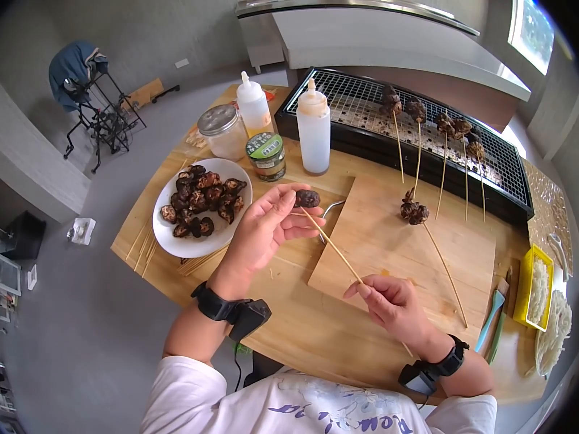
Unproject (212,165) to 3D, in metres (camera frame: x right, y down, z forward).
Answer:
(-0.147, -0.100, 0.401)

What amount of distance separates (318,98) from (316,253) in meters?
0.227

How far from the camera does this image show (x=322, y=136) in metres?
0.334

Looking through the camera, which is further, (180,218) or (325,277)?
(180,218)

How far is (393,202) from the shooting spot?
13.69 inches

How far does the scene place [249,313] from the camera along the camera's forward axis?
0.822 ft

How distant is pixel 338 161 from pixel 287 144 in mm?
109

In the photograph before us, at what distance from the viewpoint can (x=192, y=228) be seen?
0.370 metres

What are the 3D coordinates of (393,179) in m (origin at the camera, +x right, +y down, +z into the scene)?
(0.193, -0.071, 0.378)

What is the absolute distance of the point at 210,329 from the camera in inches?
9.92

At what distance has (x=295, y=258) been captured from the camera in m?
0.338

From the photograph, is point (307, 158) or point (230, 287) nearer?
point (230, 287)

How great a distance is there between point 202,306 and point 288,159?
1.023 ft

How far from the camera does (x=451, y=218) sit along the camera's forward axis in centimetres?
31.8

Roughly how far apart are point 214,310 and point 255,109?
315 mm

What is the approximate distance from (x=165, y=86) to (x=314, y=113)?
2.705 meters

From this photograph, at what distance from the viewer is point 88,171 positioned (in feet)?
5.265

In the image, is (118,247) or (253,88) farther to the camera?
(118,247)

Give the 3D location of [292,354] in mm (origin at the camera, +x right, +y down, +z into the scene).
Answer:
(7, 195, 272)

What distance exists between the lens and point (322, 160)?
0.374m

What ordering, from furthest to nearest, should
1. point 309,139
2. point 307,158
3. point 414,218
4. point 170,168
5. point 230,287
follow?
point 170,168 > point 307,158 > point 309,139 > point 414,218 > point 230,287

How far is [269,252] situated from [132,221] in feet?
1.157

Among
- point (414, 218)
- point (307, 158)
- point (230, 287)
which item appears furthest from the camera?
point (307, 158)
